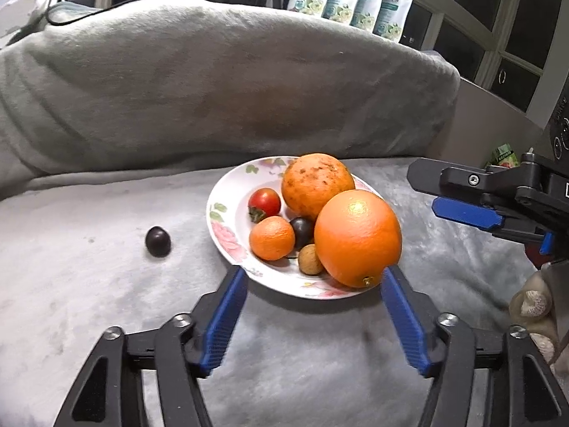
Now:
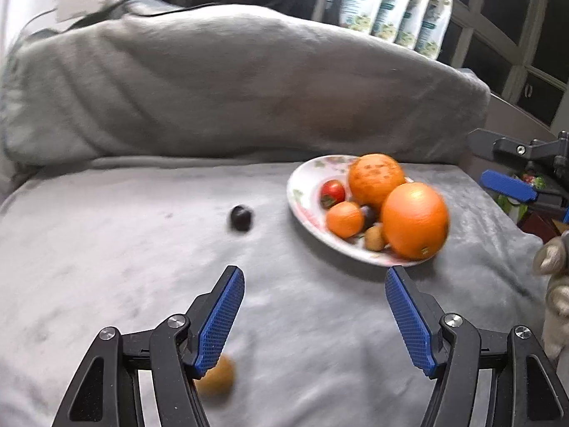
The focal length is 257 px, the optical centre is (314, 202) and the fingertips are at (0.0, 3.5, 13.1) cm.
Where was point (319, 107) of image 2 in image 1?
[250, 102]
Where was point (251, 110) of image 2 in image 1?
[172, 113]
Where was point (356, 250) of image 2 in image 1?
[283, 278]
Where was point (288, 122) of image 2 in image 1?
[214, 123]
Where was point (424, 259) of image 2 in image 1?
[371, 286]
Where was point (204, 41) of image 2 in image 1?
[116, 42]
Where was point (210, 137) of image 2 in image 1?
[134, 147]
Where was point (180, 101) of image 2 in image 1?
[98, 111]
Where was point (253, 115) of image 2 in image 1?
[175, 118]
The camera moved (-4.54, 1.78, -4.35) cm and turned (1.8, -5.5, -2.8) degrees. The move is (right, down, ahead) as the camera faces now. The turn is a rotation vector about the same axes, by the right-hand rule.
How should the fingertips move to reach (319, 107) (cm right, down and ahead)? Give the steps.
Same point in image 1: (250, 102)
Lens distortion: too large to triangulate
Depth by eye ≈ 31.2 cm
Right of the camera ≈ 0.6 cm
Down from the camera ≈ -12.2 cm
From the fingertips = (right, down, depth) − fingertips = (0.6, -12.2, 31.2) − (0.0, 3.5, 13.1) = (0.6, -15.7, 18.1) cm
Between the fingers? no
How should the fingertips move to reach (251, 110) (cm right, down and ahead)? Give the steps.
Same point in image 1: (172, 113)
Lens distortion: too large to triangulate
Depth by eye ≈ 28.5 cm
Right of the camera ≈ -7.5 cm
Down from the camera ≈ -11.0 cm
From the fingertips = (right, down, depth) − fingertips = (-7.5, -11.0, 28.5) − (0.0, 3.5, 13.1) = (-7.5, -14.5, 15.4) cm
Between the fingers? no
